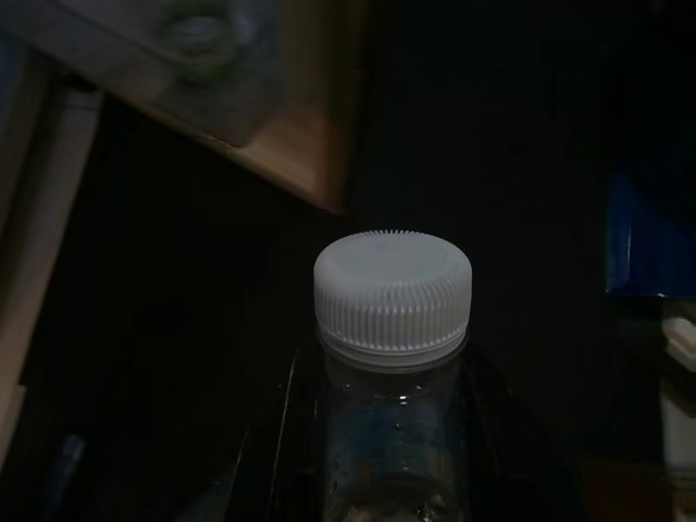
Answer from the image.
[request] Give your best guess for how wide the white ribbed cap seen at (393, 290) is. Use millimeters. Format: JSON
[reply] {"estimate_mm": 27}
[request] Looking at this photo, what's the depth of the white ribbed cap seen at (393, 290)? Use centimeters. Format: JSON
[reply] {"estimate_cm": 6.9}
